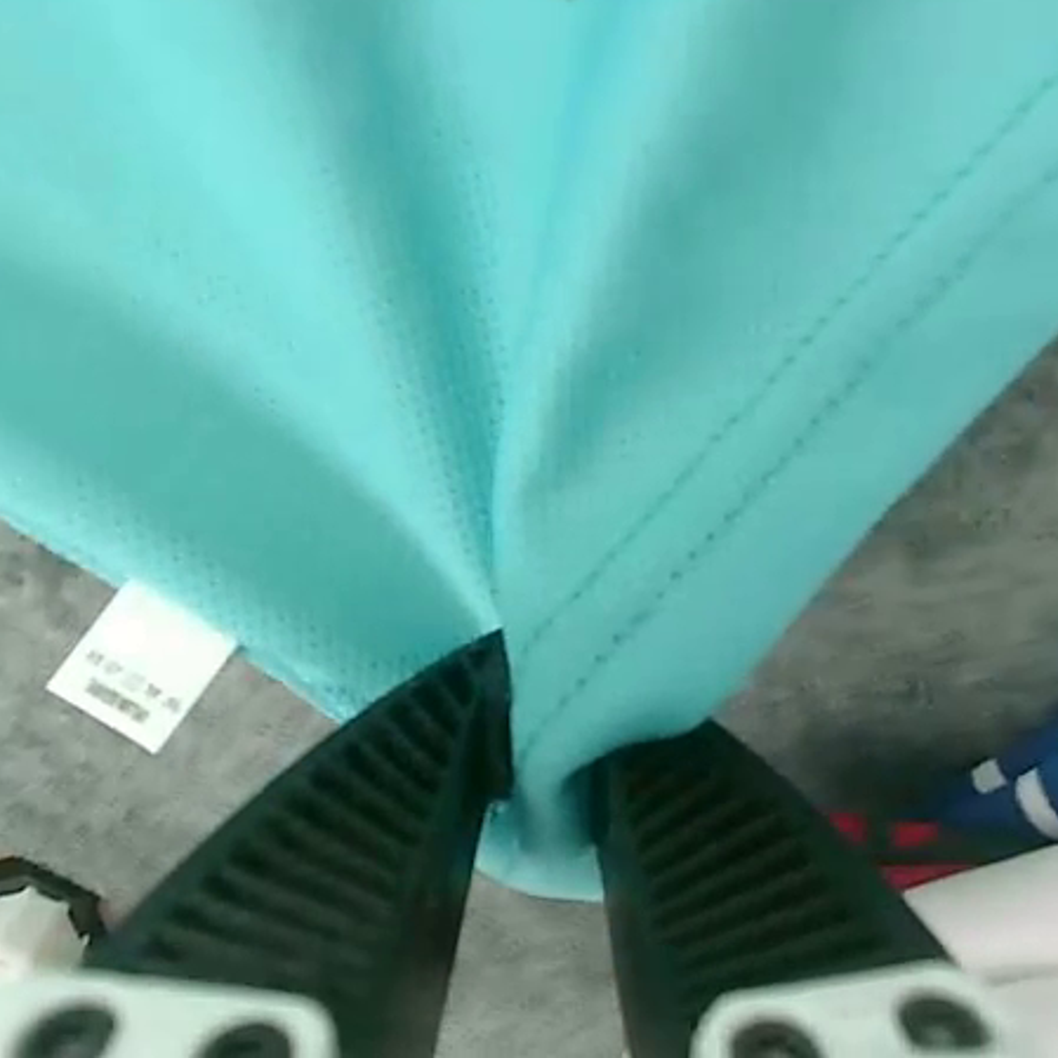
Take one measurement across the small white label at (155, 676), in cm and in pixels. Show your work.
Actual span ≈ 2.2 cm
Edge pixels: (89, 628), (192, 703)
Span in the image = √((192 − 89)² + (703 − 628)²) = 127 px
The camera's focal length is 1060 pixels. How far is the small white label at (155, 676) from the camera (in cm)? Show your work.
Distance = focal length × actual span / span in the image = 1060 × 2.2 / 127 = 18.4 cm
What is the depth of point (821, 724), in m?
0.175
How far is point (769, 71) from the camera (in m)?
0.107
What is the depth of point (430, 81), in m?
0.118
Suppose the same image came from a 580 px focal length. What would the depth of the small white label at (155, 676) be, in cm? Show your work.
Distance = focal length × actual span / span in the image = 580 × 2.2 / 127 = 10.0 cm
